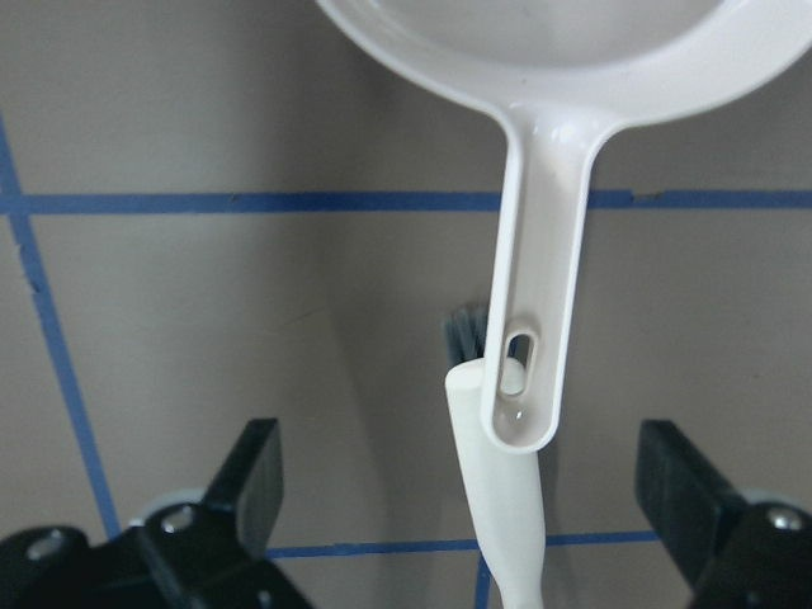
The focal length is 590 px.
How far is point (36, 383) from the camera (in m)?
0.299
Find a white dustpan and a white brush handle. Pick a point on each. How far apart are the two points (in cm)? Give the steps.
White dustpan: at (567, 72), depth ≈ 25.8 cm
White brush handle: at (503, 485), depth ≈ 27.4 cm
Offset across the image ≈ 18.8 cm
Depth offset = 27.4 − 25.8 = 1.6 cm
Straight-line distance = √(offset across the image² + depth offset²) = √(18.8² + 1.6²) = 18.9 cm
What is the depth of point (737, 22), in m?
0.253
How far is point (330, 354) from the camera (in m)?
0.303
